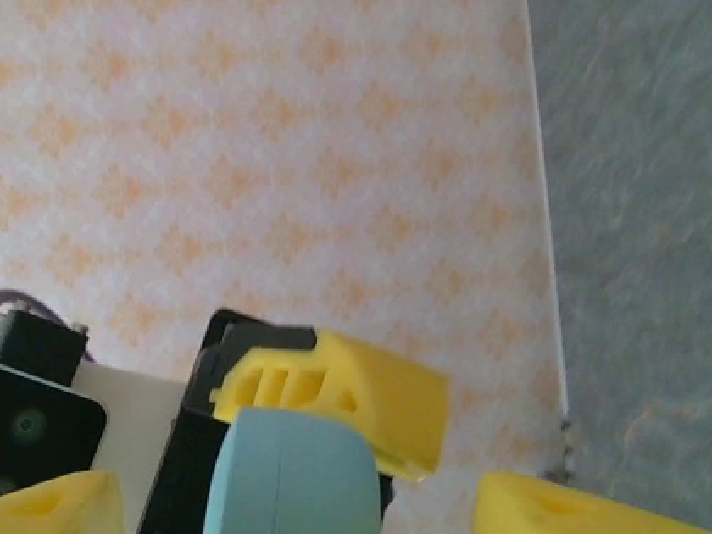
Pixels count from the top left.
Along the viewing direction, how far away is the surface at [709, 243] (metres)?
0.524 m.
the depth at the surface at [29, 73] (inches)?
27.2 in.
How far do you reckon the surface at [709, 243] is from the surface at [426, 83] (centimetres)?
38.6 cm.
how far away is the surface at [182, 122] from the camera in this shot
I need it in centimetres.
73.1 cm.
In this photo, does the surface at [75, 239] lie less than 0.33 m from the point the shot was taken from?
No.
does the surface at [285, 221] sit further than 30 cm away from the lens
Yes.
